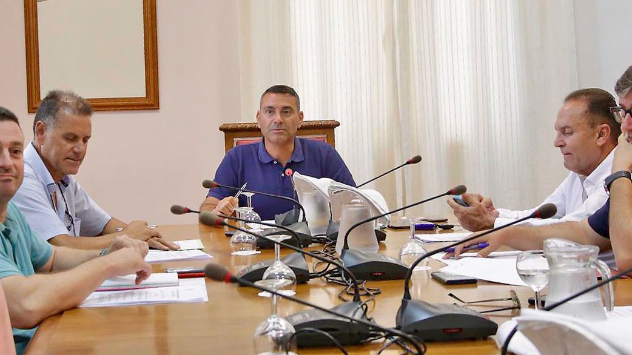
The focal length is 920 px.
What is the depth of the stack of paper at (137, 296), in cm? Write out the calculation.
Edges: (82, 303), (208, 297)
Physical span across the line of sight ≈ 33.5 cm
Span in the image = √((208 − 82)² + (303 − 297)²) = 126 px
Depth = focal length × physical span / span in the image = 920 × 33.5 / 126 = 244.6 cm
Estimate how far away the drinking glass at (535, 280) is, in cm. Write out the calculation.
Edges: (518, 255), (542, 306)
Physical span across the line of sight ≈ 11.4 cm
Span in the image = √((542 − 518)² + (306 − 255)²) = 56 px
Depth = focal length × physical span / span in the image = 920 × 11.4 / 56 = 187.3 cm
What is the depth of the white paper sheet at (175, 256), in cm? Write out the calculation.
Edges: (145, 256), (212, 256)
Physical span across the line of sight ≈ 23.1 cm
Span in the image = 212 − 145 = 67 px
Depth = focal length × physical span / span in the image = 920 × 23.1 / 67 = 317.2 cm
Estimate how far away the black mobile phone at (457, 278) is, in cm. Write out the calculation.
Edges: (430, 274), (477, 283)
Physical span across the line of sight ≈ 12.8 cm
Span in the image = √((477 − 430)² + (283 − 274)²) = 48 px
Depth = focal length × physical span / span in the image = 920 × 12.8 / 48 = 245.3 cm
